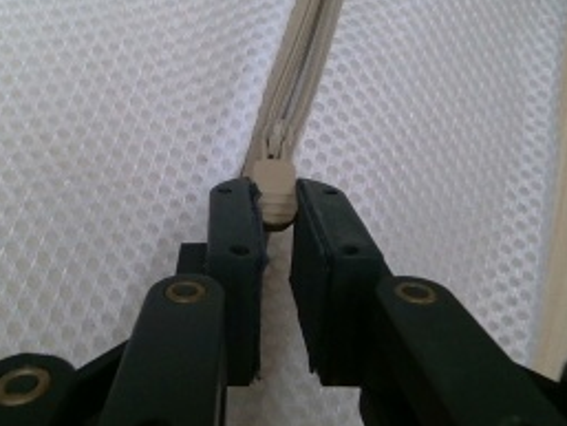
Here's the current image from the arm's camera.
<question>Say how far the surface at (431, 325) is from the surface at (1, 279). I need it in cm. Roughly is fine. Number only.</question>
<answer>10</answer>
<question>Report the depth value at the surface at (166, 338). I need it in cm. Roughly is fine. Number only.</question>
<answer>6</answer>
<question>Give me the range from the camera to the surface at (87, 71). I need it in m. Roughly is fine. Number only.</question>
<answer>0.13</answer>
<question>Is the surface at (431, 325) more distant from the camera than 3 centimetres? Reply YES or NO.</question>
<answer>YES.</answer>
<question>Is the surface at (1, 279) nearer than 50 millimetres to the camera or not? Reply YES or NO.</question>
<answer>NO.</answer>
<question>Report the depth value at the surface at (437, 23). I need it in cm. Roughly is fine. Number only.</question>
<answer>16</answer>
